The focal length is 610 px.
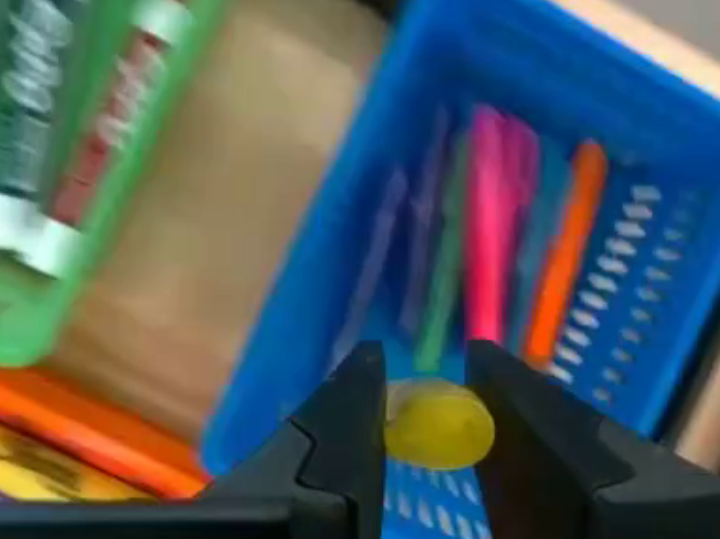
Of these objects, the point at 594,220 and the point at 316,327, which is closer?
the point at 316,327

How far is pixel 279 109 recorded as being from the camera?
21.1cm

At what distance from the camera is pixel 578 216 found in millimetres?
212

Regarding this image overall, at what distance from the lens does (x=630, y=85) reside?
173 millimetres

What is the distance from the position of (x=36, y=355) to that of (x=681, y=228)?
18.9cm

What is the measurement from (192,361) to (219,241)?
43 mm

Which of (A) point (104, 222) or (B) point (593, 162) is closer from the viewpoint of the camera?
(A) point (104, 222)

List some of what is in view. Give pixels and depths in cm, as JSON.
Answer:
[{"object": "blue bin", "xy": [534, 273], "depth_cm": 21.3}, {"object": "yellow marker", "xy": [437, 425], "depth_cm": 8.4}]

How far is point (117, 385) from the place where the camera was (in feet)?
0.702

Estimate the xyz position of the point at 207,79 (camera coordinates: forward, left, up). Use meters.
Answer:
(0.208, 0.051, 0.064)

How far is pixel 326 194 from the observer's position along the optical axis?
0.158 meters

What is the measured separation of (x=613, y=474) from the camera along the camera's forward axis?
0.203 ft

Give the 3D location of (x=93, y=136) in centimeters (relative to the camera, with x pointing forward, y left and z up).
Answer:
(18.9, 8.2, 4.1)

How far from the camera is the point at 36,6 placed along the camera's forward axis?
184 millimetres

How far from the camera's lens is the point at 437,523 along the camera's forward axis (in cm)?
17.6

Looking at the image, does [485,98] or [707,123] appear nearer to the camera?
[707,123]

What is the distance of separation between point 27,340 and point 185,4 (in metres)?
0.110

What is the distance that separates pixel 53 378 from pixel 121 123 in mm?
91
